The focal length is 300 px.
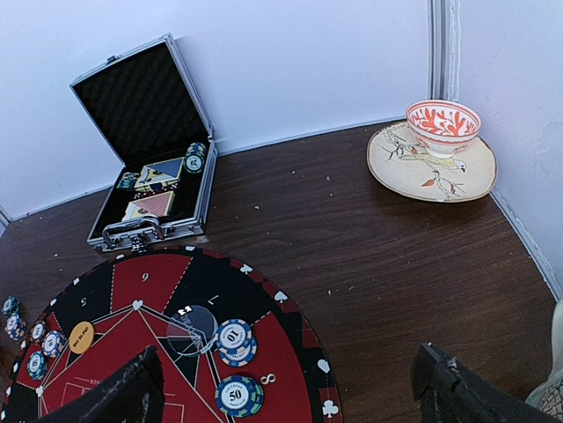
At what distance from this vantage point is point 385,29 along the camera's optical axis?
427 millimetres

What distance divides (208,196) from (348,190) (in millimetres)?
211

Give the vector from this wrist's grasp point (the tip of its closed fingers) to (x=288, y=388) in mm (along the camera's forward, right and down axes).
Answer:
(149, 1, 110)

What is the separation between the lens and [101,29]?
0.382 m

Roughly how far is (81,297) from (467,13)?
74.0cm

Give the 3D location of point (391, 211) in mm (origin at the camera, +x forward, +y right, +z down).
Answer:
(369, 137, 2)

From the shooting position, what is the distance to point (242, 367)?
10.34 inches

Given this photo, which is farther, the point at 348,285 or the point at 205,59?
the point at 205,59

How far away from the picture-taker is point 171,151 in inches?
21.15

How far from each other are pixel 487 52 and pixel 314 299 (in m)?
0.427

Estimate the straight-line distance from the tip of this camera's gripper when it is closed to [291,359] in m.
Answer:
0.190

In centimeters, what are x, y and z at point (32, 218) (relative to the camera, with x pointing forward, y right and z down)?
(58.4, -65.8, 2.3)

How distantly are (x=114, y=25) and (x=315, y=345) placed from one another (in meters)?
0.557

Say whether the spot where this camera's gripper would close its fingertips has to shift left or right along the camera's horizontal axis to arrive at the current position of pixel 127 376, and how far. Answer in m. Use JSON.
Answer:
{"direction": "left", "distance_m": 0.048}

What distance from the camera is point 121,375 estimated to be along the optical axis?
0.226 feet

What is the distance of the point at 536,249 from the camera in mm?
318

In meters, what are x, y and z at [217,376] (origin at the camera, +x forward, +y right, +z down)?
(0.259, -0.067, 0.166)

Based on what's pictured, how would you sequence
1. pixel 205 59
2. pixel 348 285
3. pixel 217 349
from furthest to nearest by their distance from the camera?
pixel 205 59 > pixel 348 285 > pixel 217 349

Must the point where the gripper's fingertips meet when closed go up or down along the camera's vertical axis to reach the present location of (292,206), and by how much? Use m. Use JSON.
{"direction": "up", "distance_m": 0.058}

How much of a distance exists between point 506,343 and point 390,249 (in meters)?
0.169

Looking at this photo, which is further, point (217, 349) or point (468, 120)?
point (468, 120)

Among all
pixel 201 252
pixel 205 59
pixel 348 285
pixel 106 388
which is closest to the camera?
pixel 106 388

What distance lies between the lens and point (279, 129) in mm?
554

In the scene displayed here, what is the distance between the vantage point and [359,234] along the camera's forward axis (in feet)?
1.161

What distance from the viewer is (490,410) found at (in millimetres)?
48

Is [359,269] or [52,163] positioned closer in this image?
[359,269]

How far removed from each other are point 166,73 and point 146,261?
0.959ft
